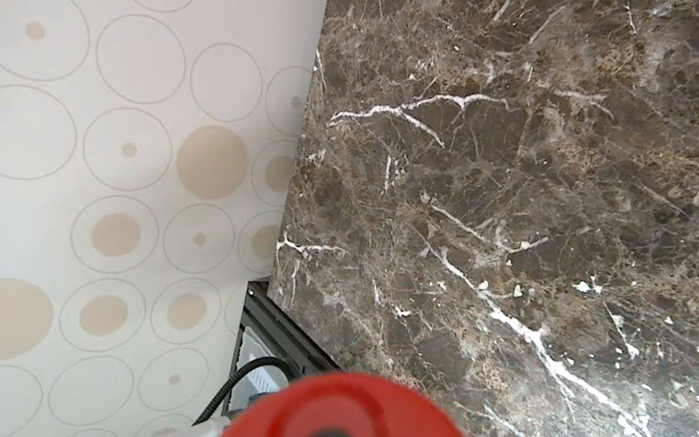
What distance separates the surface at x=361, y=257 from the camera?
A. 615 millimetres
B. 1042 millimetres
A
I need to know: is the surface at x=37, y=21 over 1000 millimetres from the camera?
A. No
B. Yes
A
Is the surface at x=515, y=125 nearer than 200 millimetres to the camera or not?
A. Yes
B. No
B
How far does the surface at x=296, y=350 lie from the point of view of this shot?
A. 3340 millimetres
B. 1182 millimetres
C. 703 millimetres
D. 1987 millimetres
C
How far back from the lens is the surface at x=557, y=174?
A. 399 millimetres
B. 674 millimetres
A
